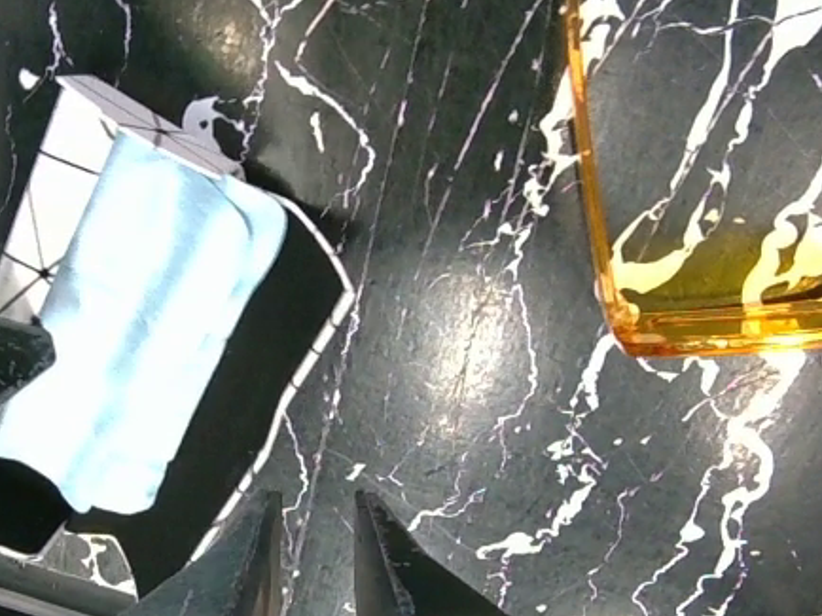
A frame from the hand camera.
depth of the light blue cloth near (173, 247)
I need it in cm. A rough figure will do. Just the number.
22
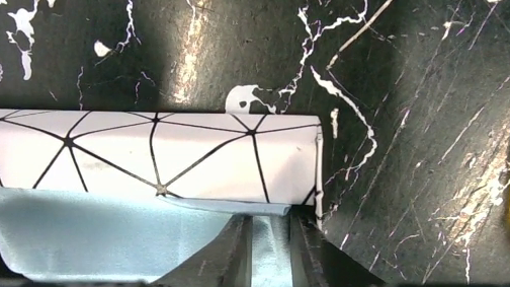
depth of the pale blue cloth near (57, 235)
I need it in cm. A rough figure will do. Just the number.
16
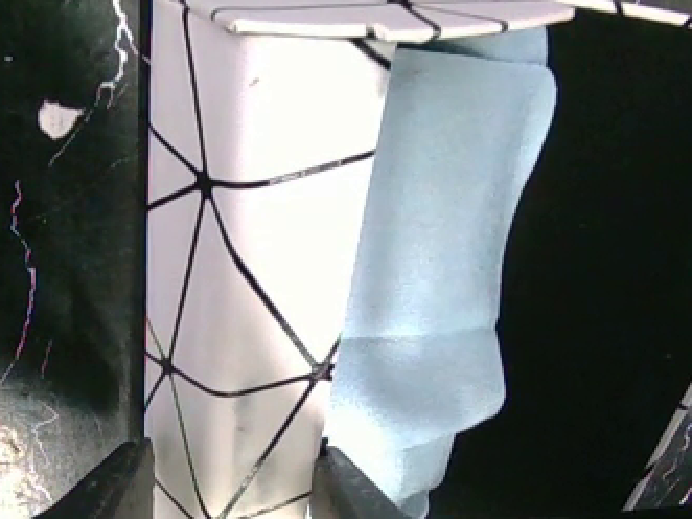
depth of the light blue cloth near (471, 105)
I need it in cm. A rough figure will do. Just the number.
14
